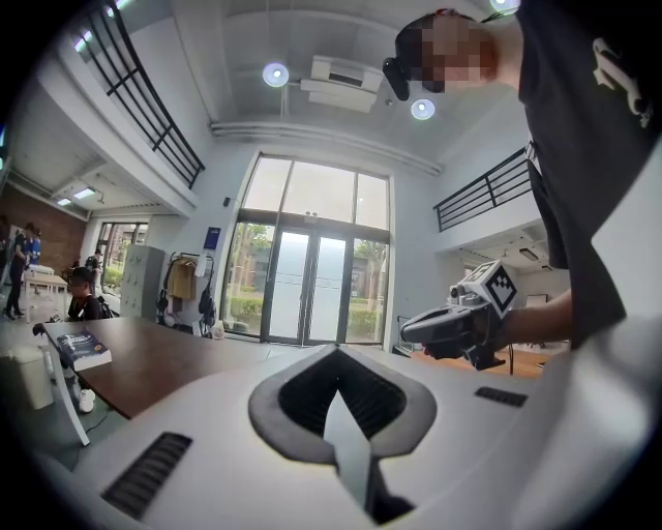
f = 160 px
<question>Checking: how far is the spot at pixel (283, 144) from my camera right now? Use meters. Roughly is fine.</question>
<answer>3.21 m</answer>
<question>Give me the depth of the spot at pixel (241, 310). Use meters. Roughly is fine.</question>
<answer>2.88 m</answer>
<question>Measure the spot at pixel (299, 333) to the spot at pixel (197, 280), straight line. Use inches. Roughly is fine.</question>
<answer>91 in</answer>
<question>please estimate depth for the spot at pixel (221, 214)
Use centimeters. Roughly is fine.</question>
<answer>274 cm</answer>
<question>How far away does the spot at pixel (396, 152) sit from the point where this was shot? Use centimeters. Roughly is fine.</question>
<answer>329 cm</answer>
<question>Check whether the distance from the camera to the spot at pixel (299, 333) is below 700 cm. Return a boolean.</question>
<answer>true</answer>
